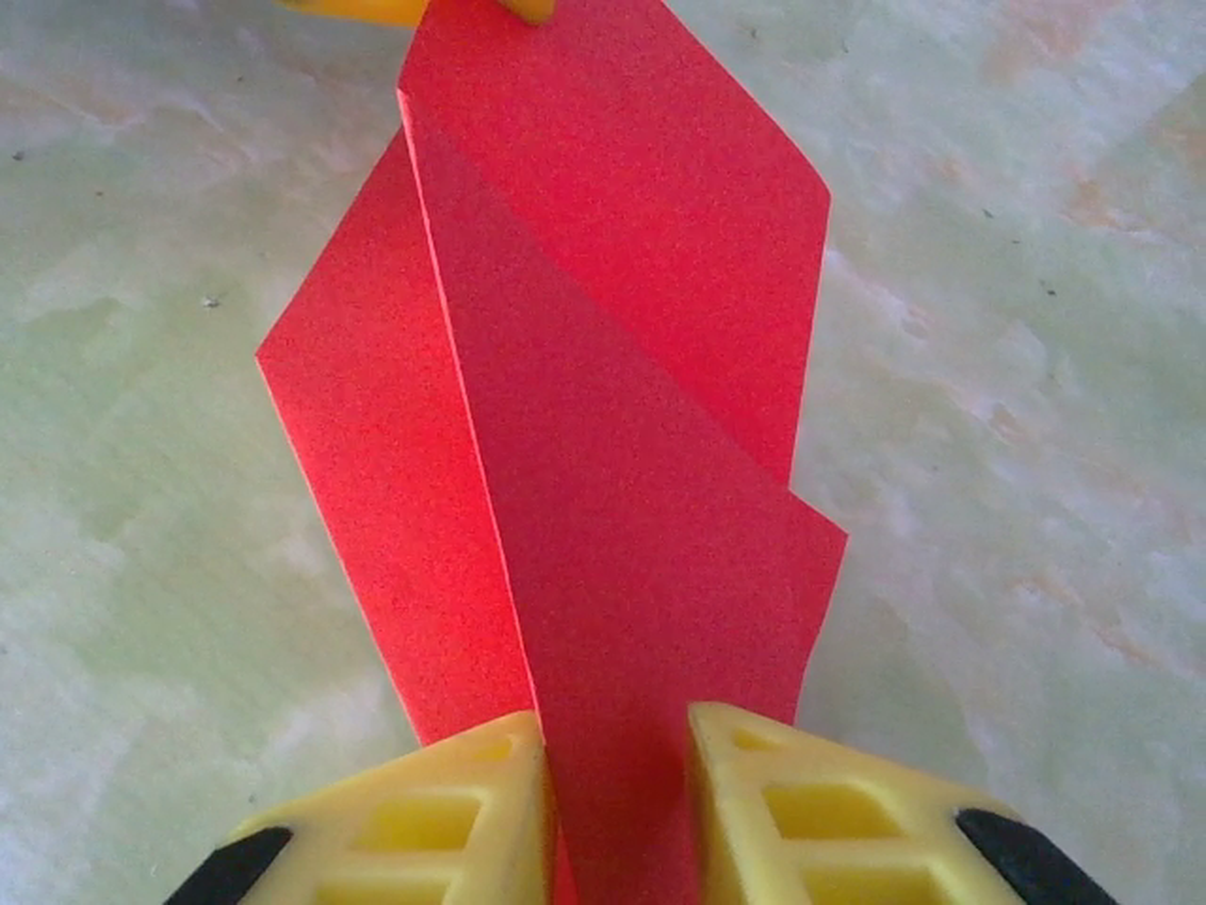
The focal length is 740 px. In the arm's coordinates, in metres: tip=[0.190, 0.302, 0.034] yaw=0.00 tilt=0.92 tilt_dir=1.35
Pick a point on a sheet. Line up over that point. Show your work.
Sheet: at (603, 472)
Where the gripper would land: (622, 741)
Gap right in the picture ≈ -0.003 m
Gap up in the picture ≈ 0.036 m
Picture right, in the arm's axes = (cos(yaw), sin(yaw)) = (cos(0.00), sin(0.00)) = (1.000, 0.000)
Picture up, in the arm's axes = (-sin(yaw), cos(yaw)) = (0.000, 1.000)
Move = gap right × picture right + gap up × picture up = -0.003 × (1.000, 0.000) + 0.036 × (0.000, 1.000) = (-0.003, 0.036) m
New position = tip + move = (0.190, 0.302) + (-0.003, 0.036) = (0.187, 0.338) m
Distance to move = √((-0.003)² + 0.036²) = 0.036 m
Lined up before the move (within 0.02 m)? 0.036 ≥ 0.02, so no
